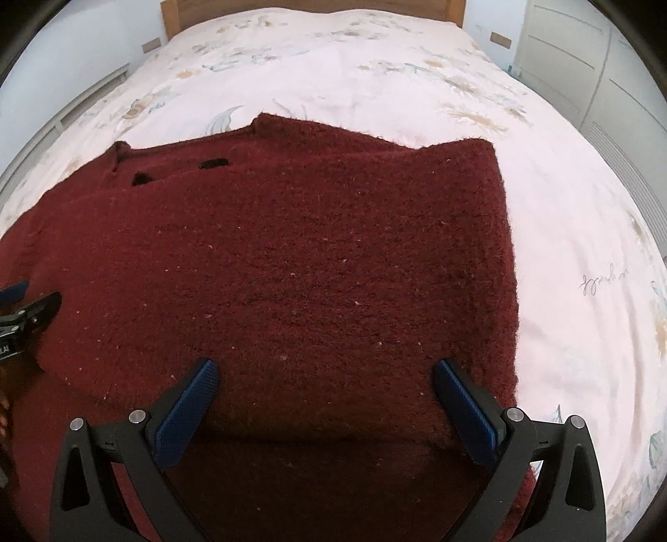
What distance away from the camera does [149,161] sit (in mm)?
165

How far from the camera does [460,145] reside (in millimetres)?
120

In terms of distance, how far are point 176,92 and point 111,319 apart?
16.62 inches

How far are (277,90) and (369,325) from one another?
28.7cm

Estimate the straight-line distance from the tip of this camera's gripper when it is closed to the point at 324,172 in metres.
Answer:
0.10

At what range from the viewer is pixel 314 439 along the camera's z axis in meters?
0.08

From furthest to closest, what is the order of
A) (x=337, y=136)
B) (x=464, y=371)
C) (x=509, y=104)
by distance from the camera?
(x=509, y=104) → (x=337, y=136) → (x=464, y=371)

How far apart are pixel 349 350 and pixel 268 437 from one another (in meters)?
0.05

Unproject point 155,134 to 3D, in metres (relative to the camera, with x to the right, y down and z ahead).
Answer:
(-0.193, -0.168, 0.201)

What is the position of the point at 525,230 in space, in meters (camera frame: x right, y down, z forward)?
(0.133, -0.037, 0.135)

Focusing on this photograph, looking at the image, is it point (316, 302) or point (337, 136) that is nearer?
point (316, 302)

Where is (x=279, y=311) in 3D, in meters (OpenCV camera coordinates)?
(-0.020, 0.010, 0.102)

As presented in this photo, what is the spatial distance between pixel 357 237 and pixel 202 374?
0.09 meters

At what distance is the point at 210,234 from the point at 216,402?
8.1 cm

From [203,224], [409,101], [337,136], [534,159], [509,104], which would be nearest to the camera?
[203,224]

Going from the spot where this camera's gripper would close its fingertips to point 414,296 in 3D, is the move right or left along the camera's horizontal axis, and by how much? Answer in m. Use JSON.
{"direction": "right", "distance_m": 0.034}

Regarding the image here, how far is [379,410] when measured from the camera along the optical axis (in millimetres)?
85

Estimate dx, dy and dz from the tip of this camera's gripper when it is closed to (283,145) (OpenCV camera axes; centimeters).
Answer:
(-3.2, -13.2, 2.6)

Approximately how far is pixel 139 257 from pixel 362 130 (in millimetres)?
184

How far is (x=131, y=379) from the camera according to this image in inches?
3.44

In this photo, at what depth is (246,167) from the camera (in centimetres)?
14.0

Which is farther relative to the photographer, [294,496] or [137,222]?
[137,222]

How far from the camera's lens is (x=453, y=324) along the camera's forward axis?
9.6 cm

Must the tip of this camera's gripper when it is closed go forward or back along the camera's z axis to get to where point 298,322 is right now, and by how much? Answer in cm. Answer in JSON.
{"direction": "back", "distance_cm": 2.9}

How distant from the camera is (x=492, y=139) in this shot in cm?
18.9

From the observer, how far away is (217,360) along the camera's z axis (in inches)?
3.68
